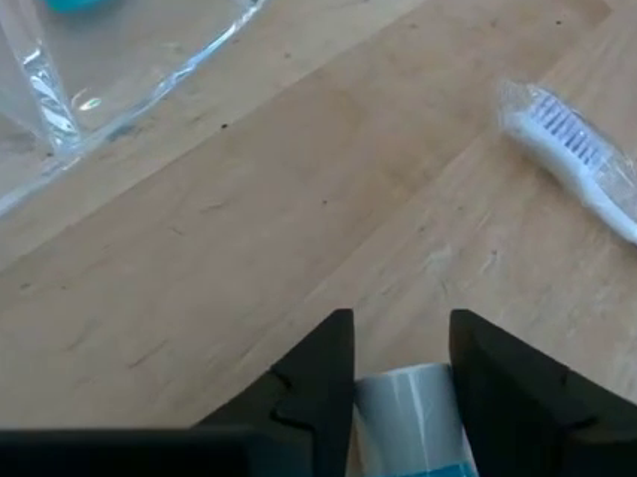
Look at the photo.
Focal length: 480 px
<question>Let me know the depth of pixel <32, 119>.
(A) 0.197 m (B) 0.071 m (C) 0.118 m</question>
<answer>C</answer>
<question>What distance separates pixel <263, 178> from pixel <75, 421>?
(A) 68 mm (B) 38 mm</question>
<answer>A</answer>
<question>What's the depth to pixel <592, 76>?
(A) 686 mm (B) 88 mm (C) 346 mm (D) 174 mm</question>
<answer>D</answer>
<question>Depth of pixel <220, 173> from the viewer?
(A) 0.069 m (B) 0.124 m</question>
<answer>B</answer>
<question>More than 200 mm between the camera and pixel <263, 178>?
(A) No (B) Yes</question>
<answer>A</answer>
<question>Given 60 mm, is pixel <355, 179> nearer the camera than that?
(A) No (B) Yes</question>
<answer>A</answer>
